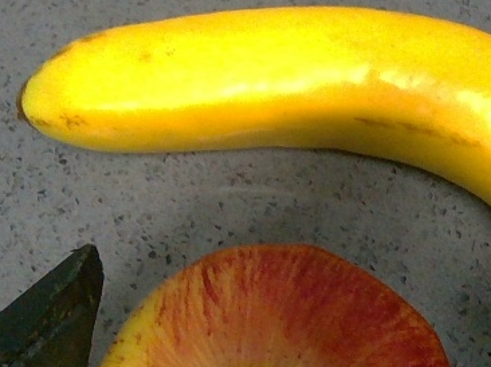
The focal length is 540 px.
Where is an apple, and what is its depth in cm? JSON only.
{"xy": [282, 363], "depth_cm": 8.3}
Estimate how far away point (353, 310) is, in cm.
8.7
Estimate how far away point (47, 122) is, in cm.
15.2
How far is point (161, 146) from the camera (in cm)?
15.6
